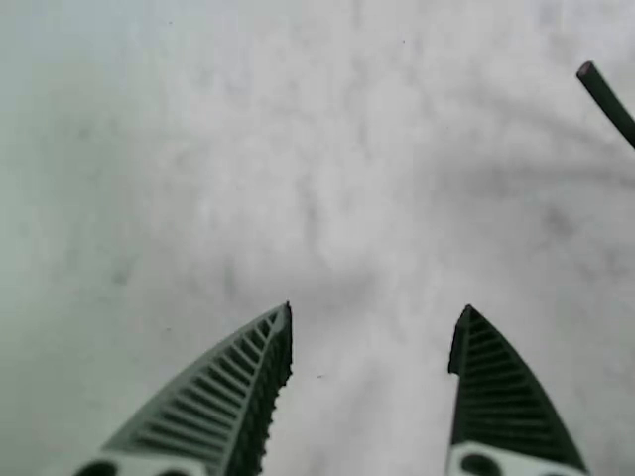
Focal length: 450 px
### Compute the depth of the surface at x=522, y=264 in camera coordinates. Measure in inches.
6.2 inches.

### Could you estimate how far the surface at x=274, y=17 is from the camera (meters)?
0.181 meters.

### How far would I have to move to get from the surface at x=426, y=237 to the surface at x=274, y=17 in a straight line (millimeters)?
107 millimeters.

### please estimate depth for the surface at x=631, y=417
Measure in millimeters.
148 millimeters.

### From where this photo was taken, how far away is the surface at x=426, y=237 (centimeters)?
16.4 centimeters.

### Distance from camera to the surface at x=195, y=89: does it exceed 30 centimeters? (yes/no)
No.

